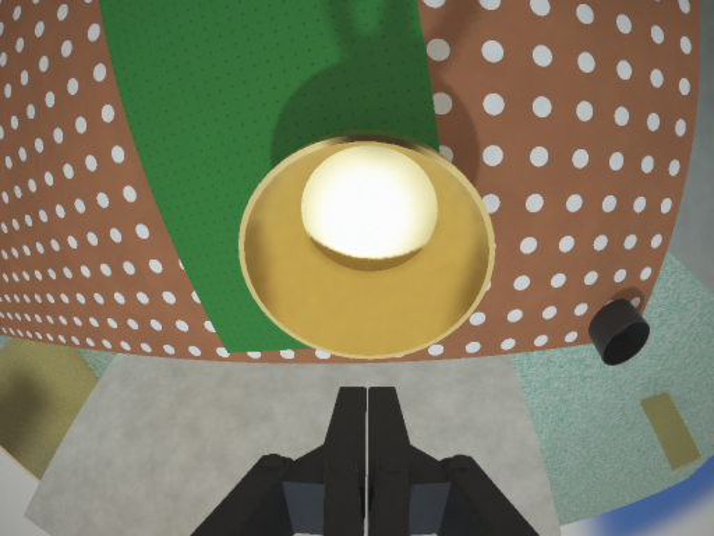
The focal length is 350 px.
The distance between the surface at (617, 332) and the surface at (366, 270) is 26.7 centimeters.
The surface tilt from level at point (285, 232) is 71°.
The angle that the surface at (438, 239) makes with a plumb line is 25°.
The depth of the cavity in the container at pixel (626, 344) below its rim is 3.1 centimeters.
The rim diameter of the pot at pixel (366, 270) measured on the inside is 12.4 centimeters.
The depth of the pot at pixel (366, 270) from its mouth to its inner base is 6.9 centimeters.
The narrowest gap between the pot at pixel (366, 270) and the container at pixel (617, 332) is 17.1 centimeters.
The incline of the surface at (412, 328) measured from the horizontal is 85°.
